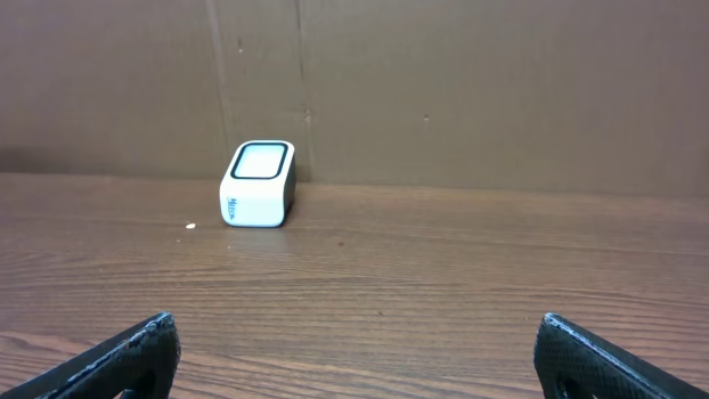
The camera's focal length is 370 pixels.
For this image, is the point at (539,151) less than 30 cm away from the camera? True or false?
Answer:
false
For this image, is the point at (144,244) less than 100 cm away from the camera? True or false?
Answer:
true
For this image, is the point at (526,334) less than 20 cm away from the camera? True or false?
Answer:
false
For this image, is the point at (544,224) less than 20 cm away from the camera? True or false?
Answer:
false
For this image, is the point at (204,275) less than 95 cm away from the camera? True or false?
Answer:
true
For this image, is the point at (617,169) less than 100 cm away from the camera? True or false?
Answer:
true
